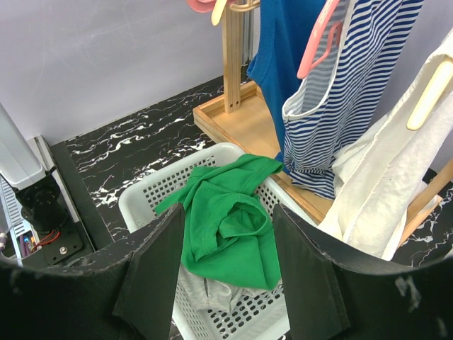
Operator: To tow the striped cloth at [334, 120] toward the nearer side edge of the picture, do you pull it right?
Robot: yes
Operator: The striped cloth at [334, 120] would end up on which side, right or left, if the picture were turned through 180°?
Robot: left
